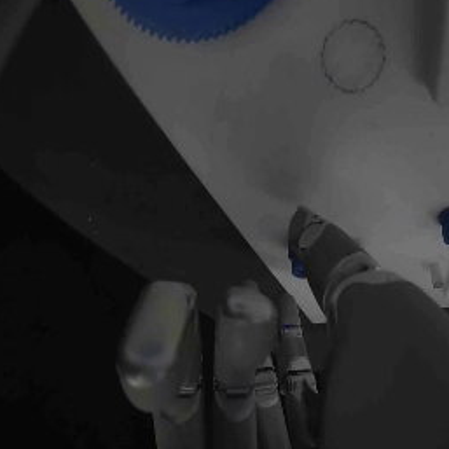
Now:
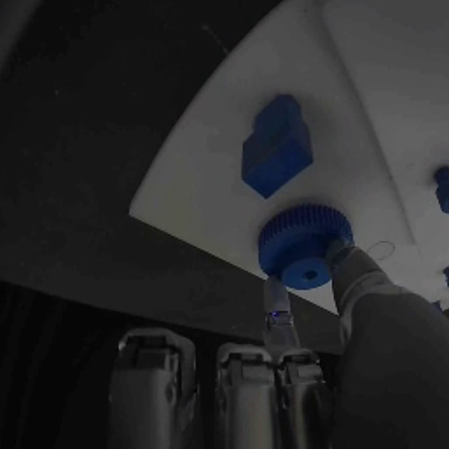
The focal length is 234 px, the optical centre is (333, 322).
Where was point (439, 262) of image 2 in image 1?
[442, 184]
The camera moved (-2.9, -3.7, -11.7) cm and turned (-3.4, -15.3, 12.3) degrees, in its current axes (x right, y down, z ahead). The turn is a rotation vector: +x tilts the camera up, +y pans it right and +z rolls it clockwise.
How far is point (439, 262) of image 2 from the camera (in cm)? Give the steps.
Same point in image 1: (442, 184)
Lens distortion: too large to triangulate
Depth ≈ 20.9 cm
